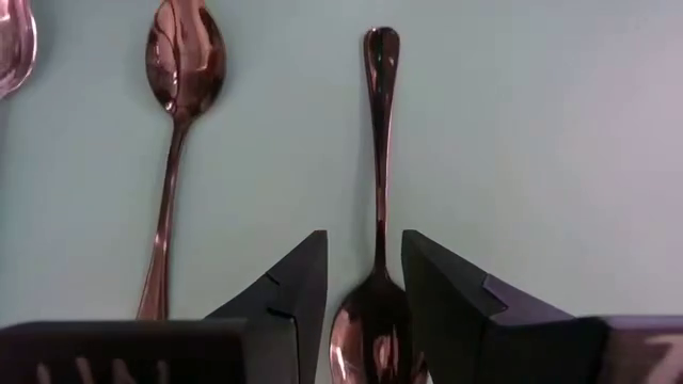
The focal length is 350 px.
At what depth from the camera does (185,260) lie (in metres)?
0.15

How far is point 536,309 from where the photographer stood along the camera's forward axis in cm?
6.2

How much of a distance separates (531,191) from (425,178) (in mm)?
48

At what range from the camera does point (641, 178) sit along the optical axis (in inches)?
6.10

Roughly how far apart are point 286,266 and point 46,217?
0.15 m

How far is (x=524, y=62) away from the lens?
0.17 meters

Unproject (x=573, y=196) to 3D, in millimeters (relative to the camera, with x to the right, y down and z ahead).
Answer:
(104, 2, 154)

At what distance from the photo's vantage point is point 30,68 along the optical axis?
0.554ft

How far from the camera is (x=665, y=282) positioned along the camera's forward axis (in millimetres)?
146

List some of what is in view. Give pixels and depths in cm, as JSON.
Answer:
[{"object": "bowl", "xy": [367, 336], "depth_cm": 13.8}, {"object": "dark spoon", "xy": [380, 160], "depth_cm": 16.0}]

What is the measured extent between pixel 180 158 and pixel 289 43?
7.7cm

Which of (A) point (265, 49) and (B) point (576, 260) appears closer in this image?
(B) point (576, 260)

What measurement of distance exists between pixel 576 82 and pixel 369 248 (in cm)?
12.6

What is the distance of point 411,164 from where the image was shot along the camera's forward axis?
15.9 cm

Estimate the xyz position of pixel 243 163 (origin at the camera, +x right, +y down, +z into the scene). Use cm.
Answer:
(-4.4, -1.3, 16.1)

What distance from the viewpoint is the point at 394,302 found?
142 millimetres
